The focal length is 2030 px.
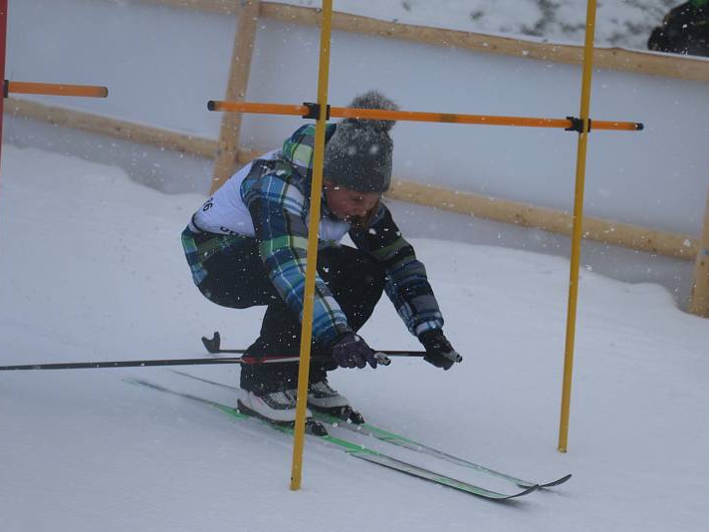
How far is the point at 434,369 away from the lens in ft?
27.4

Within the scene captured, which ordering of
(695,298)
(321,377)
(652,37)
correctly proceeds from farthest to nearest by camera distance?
(652,37), (695,298), (321,377)

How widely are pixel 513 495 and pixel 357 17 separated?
790 cm

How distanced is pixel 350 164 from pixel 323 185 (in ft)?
0.84

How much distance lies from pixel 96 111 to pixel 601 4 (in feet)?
16.7

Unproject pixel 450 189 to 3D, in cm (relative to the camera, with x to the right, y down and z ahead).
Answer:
(59, -47, 1243)

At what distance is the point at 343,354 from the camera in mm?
5344

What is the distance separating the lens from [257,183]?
5.95 metres

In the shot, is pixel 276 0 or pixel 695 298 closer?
pixel 695 298

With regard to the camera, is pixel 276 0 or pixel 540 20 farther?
pixel 540 20

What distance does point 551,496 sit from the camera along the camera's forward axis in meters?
5.52

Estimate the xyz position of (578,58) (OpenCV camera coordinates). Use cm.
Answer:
(126, -117, 1142)

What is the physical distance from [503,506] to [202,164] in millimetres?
9418

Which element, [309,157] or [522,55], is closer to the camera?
[309,157]

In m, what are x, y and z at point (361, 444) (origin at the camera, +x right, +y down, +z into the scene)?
(0.02, 0.54, 6.11)

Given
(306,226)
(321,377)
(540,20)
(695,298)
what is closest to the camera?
(306,226)

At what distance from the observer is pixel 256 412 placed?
20.9 ft

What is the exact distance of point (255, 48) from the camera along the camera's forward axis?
13979 mm

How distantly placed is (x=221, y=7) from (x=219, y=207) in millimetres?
7803

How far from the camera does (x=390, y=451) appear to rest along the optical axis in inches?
237

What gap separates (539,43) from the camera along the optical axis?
11.7 m

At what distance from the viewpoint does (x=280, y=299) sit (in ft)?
20.7

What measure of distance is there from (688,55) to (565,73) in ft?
2.92
